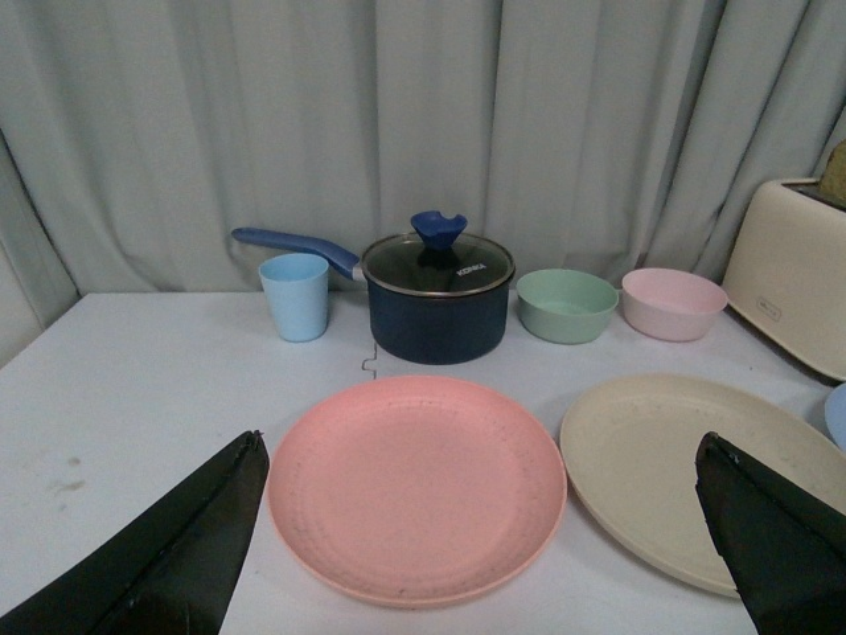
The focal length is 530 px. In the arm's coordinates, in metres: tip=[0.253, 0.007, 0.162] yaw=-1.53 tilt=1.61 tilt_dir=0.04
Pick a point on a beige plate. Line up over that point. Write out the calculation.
Beige plate: at (648, 463)
Where the gripper would land: below the image
Gap right in the image ≈ 0.183 m
Gap up in the image ≈ 0.252 m
Image right, in the arm's axes = (cos(yaw), sin(yaw)) = (cos(-1.53), sin(-1.53)) = (0.041, -0.999)
Image up, in the arm's axes = (-sin(yaw), cos(yaw)) = (0.999, 0.041)
Move = gap right · image right + gap up · image up = 0.183 · (0.041, -0.999) + 0.252 · (0.999, 0.041) = (0.259, -0.172) m
Goal = tip + move = (0.253, 0.007) + (0.259, -0.172) = (0.512, -0.165) m
Distance to move = √(0.259² + (-0.172)²) = 0.311 m
Lined up before moving (within 0.02 m)? 0.311 ≥ 0.02, so no
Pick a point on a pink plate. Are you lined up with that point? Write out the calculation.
Pink plate: at (417, 487)
Where the gripper would land: below the image
Gap right in the image ≈ -0.007 m
Gap up in the image ≈ 0.233 m
Image right, in the arm's axes = (cos(yaw), sin(yaw)) = (cos(-1.53), sin(-1.53)) = (0.041, -0.999)
Image up, in the arm's axes = (-sin(yaw), cos(yaw)) = (0.999, 0.041)
Move = gap right · image right + gap up · image up = -0.007 · (0.041, -0.999) + 0.233 · (0.999, 0.041) = (0.232, 0.017) m
Goal = tip + move = (0.253, 0.007) + (0.232, 0.017) = (0.485, 0.024) m
Distance to move = √(0.232² + 0.017²) = 0.233 m
Lined up (within 0.02 m)? 0.233 ≥ 0.02, so no
